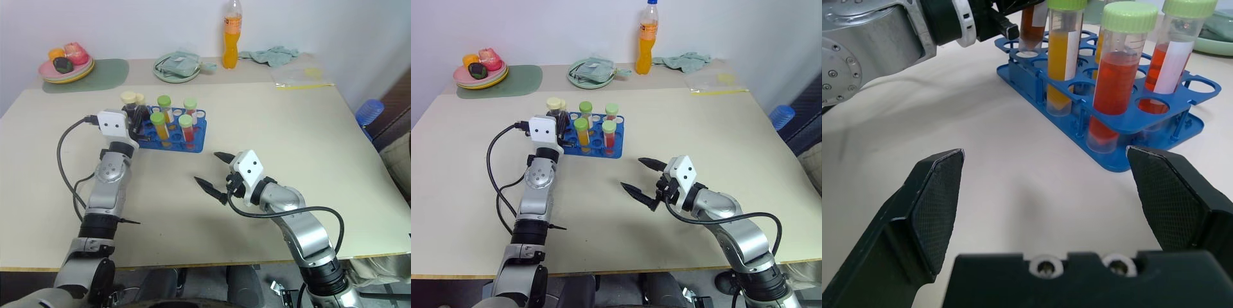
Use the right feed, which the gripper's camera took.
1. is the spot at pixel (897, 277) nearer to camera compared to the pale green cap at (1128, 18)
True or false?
True
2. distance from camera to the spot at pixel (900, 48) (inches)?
Its depth is about 8.0 in.
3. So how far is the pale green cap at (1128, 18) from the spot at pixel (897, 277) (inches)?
Around 6.6 in, point to point.
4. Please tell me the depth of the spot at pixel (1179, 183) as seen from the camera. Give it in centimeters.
Maybe 7.0 cm.
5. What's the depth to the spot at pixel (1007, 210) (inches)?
Somewhere near 7.2 in.
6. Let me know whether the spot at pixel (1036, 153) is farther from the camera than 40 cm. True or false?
False
